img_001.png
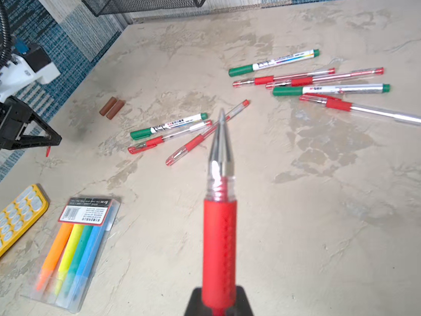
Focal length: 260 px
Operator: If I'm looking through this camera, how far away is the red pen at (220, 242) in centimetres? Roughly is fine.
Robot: 7
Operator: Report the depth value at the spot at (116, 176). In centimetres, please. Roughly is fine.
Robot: 42
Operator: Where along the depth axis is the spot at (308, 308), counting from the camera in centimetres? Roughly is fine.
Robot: 23
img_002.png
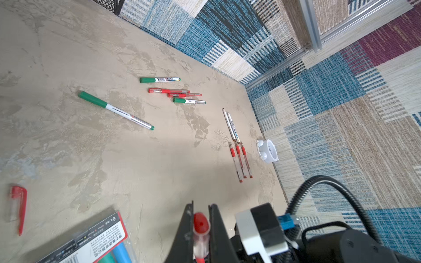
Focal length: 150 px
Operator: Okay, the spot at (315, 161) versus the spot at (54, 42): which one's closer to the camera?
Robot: spot at (54, 42)
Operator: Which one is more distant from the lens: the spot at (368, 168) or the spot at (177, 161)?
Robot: spot at (368, 168)
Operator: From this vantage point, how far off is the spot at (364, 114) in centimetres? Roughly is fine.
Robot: 65
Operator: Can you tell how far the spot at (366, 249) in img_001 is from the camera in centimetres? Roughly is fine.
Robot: 23
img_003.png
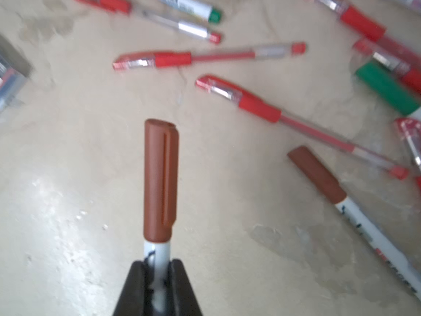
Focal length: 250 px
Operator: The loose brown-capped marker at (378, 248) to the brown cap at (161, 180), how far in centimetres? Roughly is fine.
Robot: 16
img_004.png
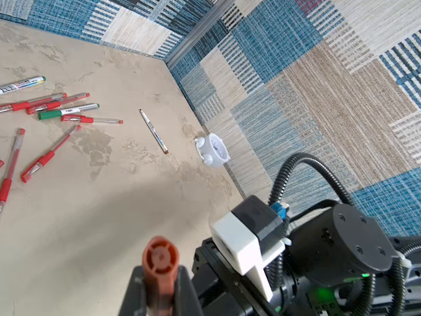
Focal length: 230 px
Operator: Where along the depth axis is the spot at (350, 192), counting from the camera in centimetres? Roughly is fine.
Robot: 80
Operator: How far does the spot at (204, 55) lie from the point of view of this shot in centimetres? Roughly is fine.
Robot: 89
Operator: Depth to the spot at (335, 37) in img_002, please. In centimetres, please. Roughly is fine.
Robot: 72
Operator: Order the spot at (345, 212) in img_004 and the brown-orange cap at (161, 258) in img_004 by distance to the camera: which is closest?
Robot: brown-orange cap at (161, 258) in img_004
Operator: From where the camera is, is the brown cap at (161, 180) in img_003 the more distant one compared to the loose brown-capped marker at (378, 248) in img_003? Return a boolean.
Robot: false
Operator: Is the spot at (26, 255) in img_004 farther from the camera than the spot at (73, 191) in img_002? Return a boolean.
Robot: true
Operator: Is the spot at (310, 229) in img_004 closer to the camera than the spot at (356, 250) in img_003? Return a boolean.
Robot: false
